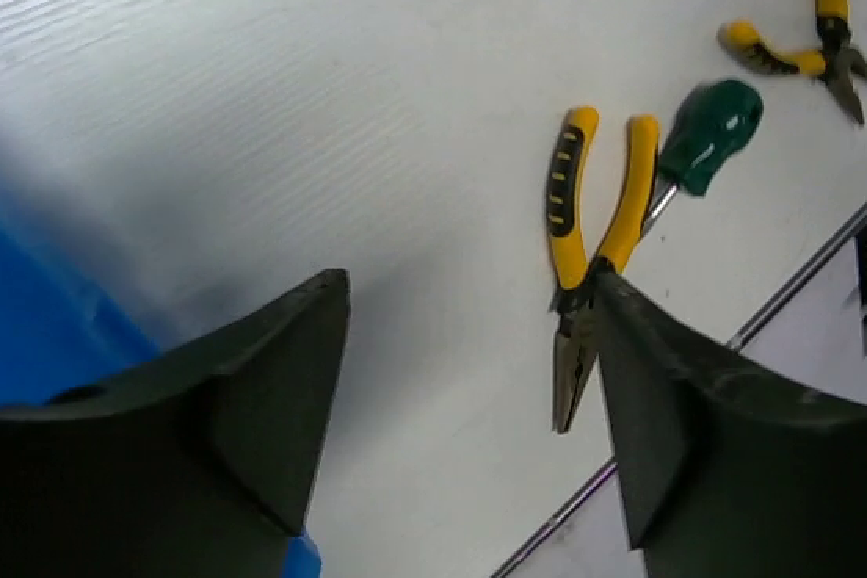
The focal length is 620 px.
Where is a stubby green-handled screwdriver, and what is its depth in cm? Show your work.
Position in the image: (718, 116)
Edges: (641, 234), (742, 82)
Apparent size = sqrt((742 - 641)^2 + (234 - 82)^2) = 182 px
Real size ≈ 8.9 cm
Distance from the camera = focal length * real size / apparent size = 620 * 8.9 / 182 = 30.3 cm
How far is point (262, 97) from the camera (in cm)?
21.2
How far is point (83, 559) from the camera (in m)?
0.060
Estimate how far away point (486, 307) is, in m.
0.282
